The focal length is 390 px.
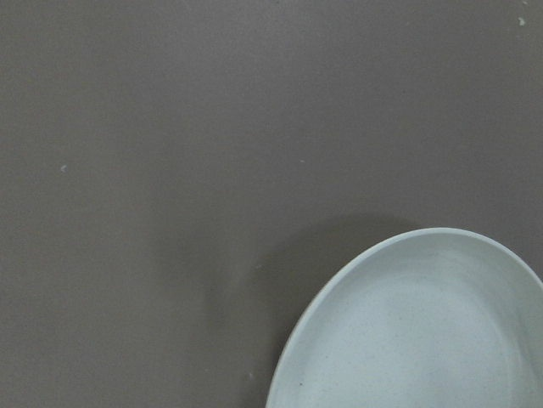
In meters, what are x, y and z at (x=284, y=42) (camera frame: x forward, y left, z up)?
(0.214, -0.007, 0.089)

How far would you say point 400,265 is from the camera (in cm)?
21.7

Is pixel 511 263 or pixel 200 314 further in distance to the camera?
pixel 511 263

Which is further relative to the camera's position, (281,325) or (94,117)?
(281,325)

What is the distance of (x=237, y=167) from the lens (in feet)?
0.661

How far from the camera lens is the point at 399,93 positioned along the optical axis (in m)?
0.238

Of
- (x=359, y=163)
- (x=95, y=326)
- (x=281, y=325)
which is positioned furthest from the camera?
(x=359, y=163)

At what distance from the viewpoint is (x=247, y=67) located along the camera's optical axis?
0.206 metres

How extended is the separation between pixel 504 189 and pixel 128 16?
0.248 meters

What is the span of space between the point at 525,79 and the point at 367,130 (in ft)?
0.453

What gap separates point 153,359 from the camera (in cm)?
18.2

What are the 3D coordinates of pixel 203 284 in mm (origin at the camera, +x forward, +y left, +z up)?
(192, 33, -38)

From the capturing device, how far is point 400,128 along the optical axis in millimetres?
237

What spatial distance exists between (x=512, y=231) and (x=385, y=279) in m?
0.111

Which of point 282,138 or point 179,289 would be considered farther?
point 282,138

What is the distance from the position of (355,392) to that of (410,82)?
181 mm

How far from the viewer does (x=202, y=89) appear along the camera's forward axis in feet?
0.648

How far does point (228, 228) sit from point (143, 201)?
42 millimetres

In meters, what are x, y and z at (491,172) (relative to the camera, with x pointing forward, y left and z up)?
(0.259, -0.145, 0.022)

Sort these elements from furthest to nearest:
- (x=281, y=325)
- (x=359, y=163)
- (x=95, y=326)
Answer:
(x=359, y=163)
(x=281, y=325)
(x=95, y=326)

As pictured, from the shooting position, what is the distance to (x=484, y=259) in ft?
0.745

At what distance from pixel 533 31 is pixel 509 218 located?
13.8 cm

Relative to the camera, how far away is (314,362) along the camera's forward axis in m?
0.201
